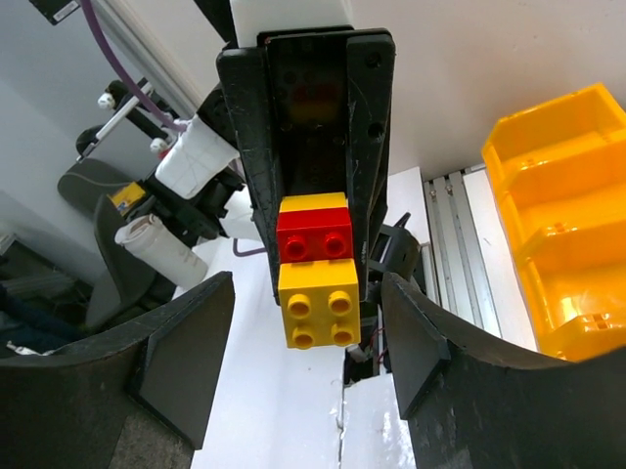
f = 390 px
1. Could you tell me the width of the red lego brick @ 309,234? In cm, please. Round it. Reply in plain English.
Something like 3 cm.
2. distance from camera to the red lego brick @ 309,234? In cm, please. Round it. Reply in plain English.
The red lego brick @ 309,234 sits about 16 cm away.
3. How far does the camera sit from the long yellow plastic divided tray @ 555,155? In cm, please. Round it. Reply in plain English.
Its depth is about 50 cm.
